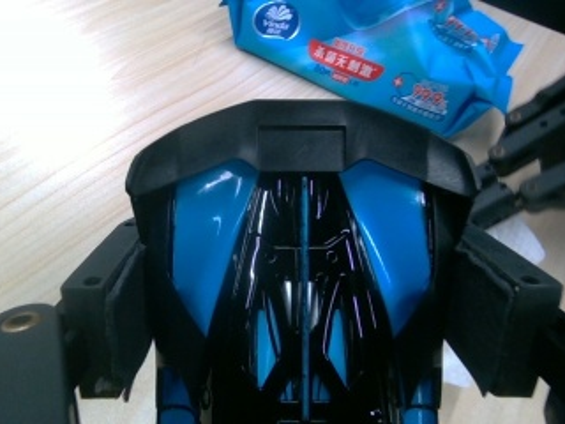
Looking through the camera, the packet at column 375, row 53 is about 10.9in away.
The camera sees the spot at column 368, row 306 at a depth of 3.0in.
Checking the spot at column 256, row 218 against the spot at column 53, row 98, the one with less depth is the spot at column 256, row 218.
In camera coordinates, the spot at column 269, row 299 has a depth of 3.0in.
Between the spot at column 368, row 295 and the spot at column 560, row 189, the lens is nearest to the spot at column 368, row 295.
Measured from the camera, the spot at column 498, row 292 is 2.7in away.
